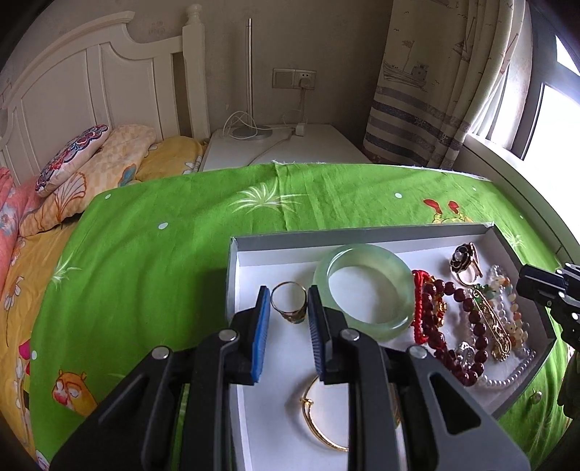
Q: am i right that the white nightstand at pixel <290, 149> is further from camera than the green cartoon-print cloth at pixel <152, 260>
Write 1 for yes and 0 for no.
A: 1
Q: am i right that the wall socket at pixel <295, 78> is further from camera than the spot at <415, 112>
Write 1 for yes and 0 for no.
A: 1
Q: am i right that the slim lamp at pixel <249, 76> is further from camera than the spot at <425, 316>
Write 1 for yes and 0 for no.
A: 1
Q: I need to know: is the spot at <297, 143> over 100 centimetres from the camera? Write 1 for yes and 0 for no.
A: 0
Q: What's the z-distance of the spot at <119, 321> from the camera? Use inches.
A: Roughly 4.9 inches.
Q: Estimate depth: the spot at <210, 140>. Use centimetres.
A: It's 75.3 centimetres away.
